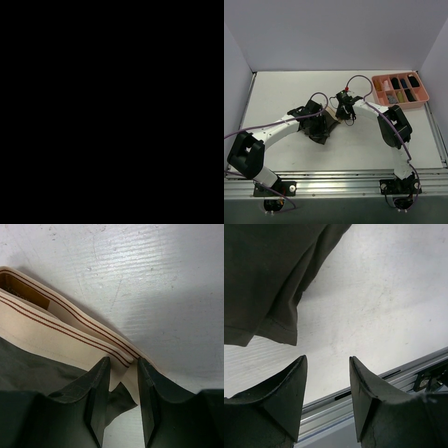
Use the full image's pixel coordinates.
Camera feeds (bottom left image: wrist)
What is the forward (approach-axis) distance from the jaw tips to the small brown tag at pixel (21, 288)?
3.9 cm.
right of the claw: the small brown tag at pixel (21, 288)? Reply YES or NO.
NO.
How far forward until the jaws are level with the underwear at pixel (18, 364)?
1.8 cm.
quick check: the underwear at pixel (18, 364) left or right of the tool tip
Left.
